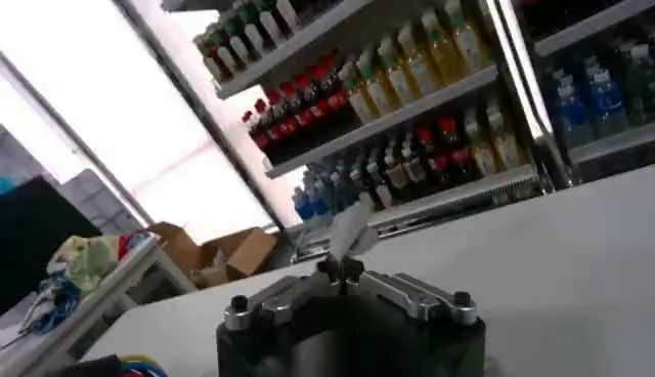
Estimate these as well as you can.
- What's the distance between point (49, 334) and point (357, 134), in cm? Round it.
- Looks like 108cm.
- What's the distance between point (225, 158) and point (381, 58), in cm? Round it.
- Looks like 140cm.
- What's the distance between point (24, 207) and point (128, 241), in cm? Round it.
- Looks like 37cm.
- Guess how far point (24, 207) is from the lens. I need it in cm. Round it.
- That's 124cm.
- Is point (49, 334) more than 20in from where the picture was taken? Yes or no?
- Yes
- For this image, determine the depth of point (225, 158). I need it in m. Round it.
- 2.18m, roughly.
